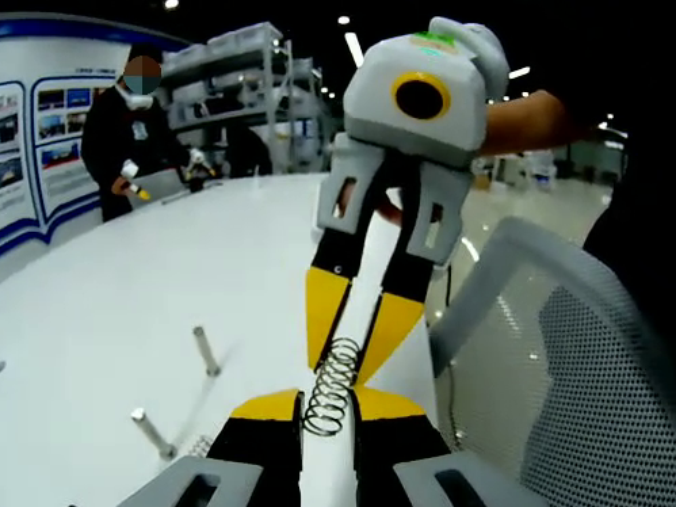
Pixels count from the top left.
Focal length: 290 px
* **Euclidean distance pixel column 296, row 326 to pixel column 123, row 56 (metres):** 3.11
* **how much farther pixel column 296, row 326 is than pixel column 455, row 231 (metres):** 0.20
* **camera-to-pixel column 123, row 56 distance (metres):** 1.67
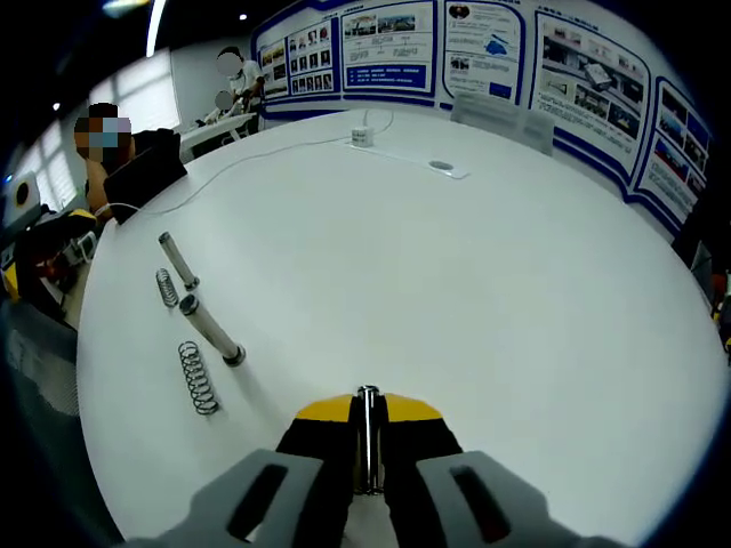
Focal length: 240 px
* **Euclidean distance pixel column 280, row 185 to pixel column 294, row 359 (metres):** 0.26
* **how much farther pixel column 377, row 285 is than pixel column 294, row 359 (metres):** 0.04
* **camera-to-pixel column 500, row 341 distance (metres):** 0.14
